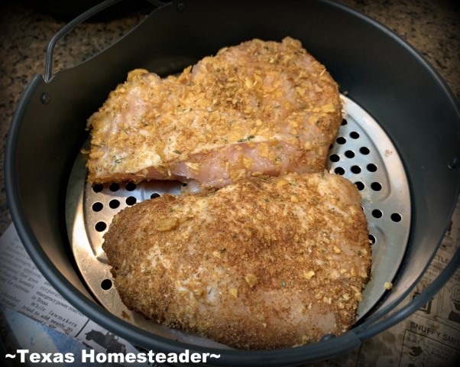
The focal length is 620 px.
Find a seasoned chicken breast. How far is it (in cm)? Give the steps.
Position in the image: (247, 259)
Edges: (110, 264), (369, 257)
Apparent span = √((369 - 110)² + (264 - 257)²) = 259 px
True span ≈ 14.3 cm
Depth = focal length × true span / apparent span = 620 × 14.3 / 259 = 34.2 cm
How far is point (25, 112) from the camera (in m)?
0.353
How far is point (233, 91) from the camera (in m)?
0.398
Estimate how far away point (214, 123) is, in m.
0.385
